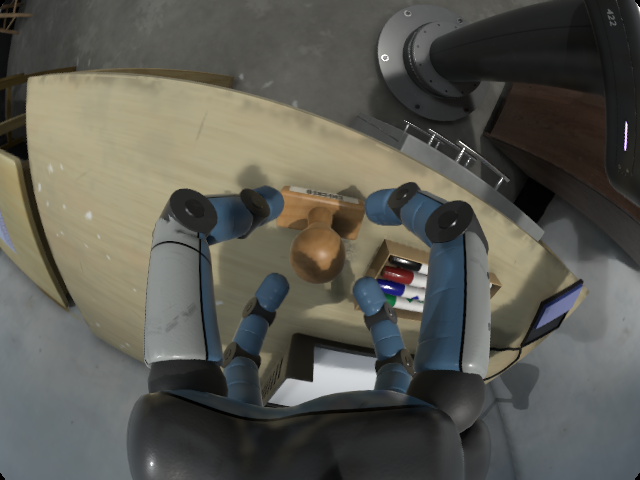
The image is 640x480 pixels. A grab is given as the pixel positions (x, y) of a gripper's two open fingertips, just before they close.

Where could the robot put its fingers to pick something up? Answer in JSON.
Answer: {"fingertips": [[275, 234], [361, 239]]}

